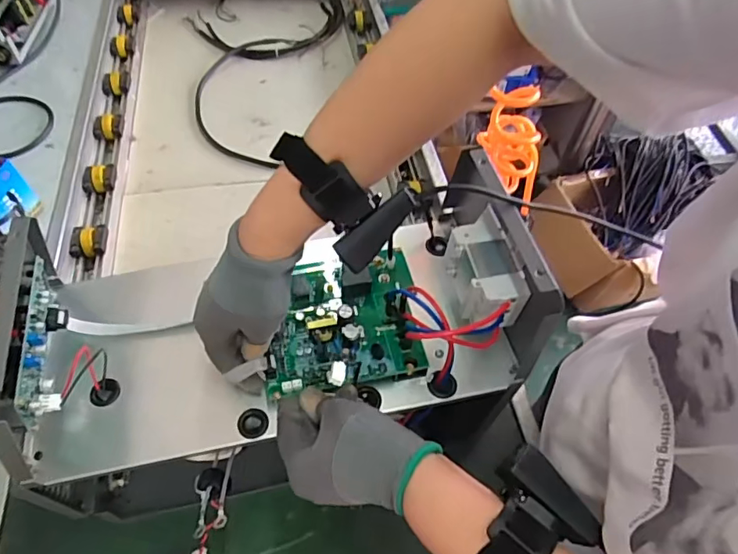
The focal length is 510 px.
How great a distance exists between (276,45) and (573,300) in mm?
1170

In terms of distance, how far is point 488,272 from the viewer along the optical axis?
0.437m

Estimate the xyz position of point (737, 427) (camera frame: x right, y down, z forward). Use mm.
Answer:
(181, 74, 267)

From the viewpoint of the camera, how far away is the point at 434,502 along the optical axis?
0.331 metres

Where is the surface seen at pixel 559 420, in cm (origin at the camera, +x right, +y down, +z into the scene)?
(16.1, 12.2, 45.2)

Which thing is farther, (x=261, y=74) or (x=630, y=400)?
(x=261, y=74)

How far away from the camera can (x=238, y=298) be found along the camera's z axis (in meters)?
0.368

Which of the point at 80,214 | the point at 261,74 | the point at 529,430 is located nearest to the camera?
the point at 529,430

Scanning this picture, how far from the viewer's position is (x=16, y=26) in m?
1.088

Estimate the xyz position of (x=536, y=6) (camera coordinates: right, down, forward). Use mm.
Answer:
(90, -146, 286)

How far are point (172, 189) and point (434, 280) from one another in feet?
2.071

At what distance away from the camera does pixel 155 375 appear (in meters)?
0.479

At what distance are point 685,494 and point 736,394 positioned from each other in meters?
0.076

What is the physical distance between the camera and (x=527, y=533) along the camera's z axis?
0.323m

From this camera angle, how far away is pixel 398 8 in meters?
1.254

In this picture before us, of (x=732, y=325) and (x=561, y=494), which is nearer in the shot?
(x=732, y=325)

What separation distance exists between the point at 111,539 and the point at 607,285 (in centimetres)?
149.9

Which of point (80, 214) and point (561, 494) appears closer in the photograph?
point (561, 494)

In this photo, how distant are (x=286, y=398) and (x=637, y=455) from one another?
0.259 metres

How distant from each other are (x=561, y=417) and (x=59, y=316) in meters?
0.452

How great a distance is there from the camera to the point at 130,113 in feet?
3.503

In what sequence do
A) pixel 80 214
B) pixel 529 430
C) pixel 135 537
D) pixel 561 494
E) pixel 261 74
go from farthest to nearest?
pixel 261 74 > pixel 80 214 > pixel 529 430 > pixel 135 537 > pixel 561 494

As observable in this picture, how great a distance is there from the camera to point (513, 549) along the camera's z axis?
315 mm
